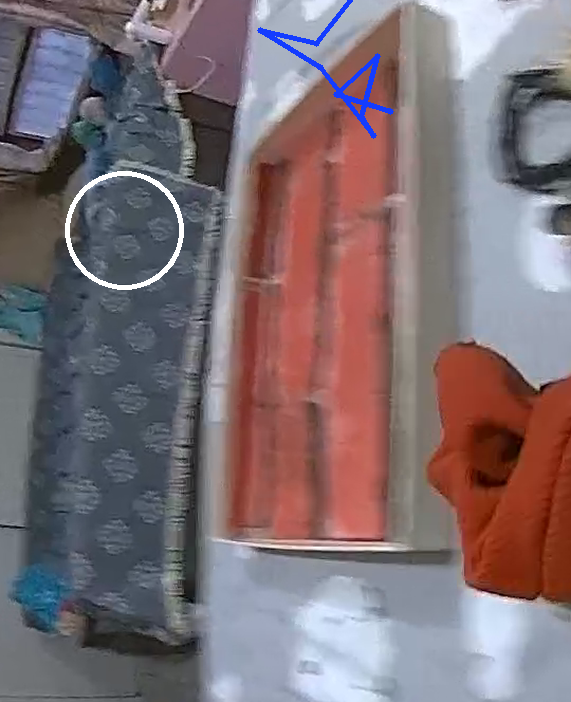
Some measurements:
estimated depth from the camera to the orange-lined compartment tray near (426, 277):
0.321 m.
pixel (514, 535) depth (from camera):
0.091 m.
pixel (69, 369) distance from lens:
3.192 m.
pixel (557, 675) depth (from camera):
0.219 m.
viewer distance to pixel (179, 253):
1.917 m.
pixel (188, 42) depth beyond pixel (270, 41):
1.268 m.
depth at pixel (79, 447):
1.601 m.
